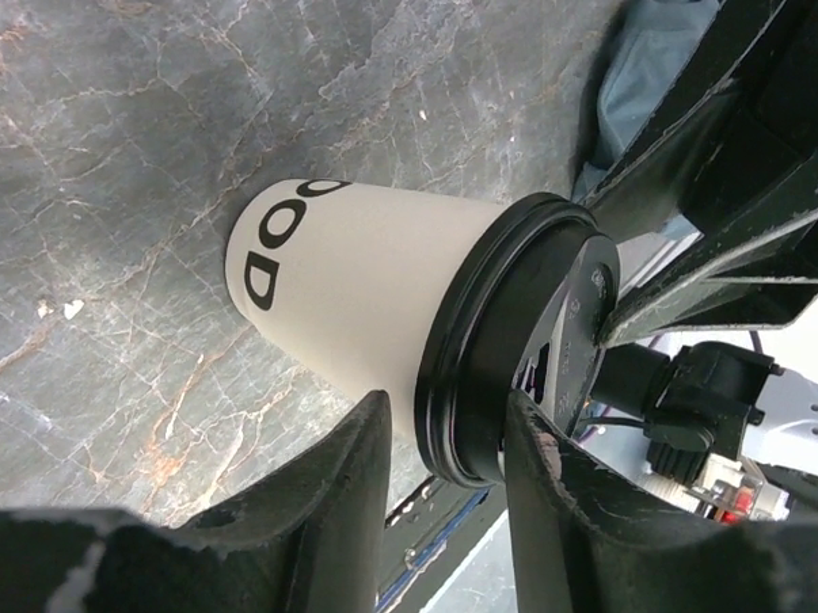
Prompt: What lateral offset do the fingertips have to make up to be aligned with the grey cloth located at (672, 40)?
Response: Around 14.6 centimeters right.

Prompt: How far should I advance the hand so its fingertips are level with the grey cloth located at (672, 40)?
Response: Estimated 29.9 centimeters.

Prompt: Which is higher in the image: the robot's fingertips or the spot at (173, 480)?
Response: The robot's fingertips are higher in the image.

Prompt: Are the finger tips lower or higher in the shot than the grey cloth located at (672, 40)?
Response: In the shot, the finger tips appear lower than the grey cloth located at (672, 40).

